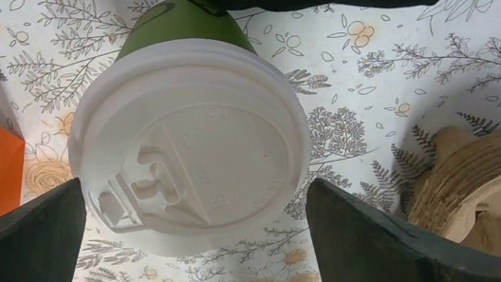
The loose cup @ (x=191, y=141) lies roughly 21 mm from the fingertips.
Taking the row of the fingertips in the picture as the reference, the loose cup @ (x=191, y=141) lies above it.
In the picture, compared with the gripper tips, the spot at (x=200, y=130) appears higher.
